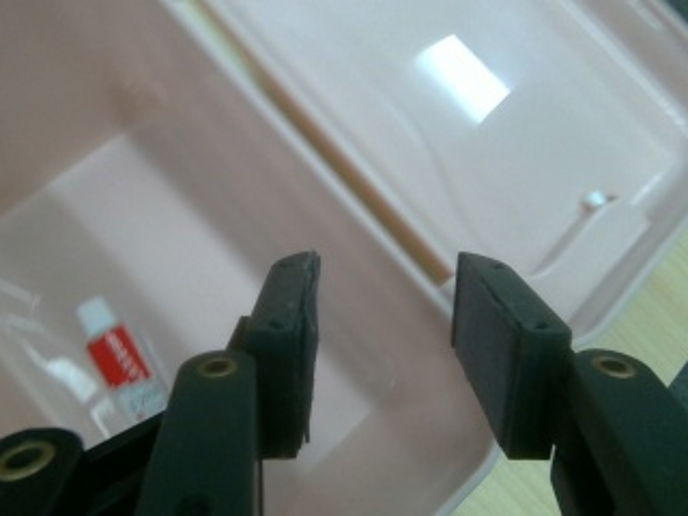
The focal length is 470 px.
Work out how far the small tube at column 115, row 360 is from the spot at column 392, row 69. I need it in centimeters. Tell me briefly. Straight line: 19.3 centimeters.
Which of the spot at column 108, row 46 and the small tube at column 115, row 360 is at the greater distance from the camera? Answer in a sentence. The small tube at column 115, row 360 is more distant.
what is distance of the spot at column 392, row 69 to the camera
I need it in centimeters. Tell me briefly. Roughly 18.5 centimeters from the viewpoint.
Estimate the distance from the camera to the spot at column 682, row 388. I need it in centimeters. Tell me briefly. Approximately 91.8 centimeters.
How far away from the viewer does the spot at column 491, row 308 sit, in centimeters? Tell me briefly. Estimated at 8.3 centimeters.
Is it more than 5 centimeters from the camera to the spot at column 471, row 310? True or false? True.
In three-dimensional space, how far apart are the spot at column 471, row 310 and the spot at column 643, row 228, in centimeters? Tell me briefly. About 11.9 centimeters.
